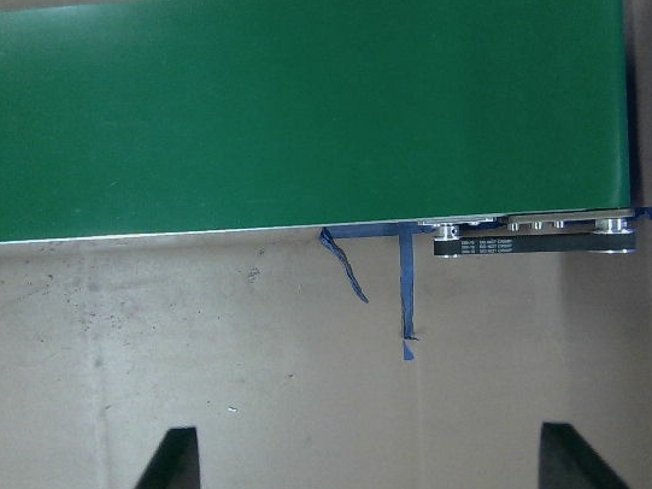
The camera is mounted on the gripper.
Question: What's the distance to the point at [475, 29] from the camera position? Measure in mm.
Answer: Maybe 346 millimeters.

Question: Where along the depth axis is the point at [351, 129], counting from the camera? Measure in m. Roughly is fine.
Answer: Looks like 0.35 meters.

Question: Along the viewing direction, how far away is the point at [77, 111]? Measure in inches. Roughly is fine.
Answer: I'd estimate 14 inches.

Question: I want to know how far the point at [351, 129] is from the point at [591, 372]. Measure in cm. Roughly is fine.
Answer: roughly 26 centimeters

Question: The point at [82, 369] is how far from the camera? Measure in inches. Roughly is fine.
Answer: 17 inches from the camera.

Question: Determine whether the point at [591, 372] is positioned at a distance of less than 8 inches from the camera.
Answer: No.

